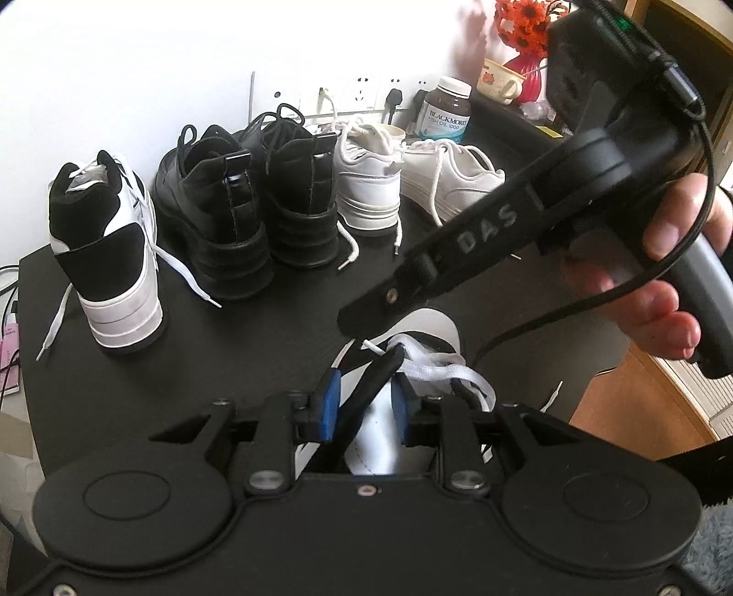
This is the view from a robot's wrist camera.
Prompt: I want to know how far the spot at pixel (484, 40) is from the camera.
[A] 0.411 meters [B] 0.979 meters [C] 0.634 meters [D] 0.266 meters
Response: [C]

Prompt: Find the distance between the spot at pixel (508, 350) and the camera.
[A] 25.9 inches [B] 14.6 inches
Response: [B]

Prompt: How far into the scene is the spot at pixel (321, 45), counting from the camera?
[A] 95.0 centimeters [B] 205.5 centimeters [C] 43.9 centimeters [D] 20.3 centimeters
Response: [C]

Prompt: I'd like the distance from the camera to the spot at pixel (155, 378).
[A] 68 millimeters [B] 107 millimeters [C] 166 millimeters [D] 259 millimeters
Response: [D]

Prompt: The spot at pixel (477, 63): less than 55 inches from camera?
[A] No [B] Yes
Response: [B]

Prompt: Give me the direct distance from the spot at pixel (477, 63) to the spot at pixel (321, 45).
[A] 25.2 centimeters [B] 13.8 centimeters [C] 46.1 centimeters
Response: [C]

